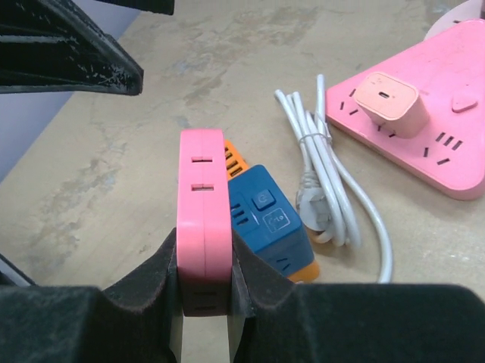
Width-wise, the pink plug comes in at sixteen millimetres.
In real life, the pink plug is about sixty-seven millimetres long.
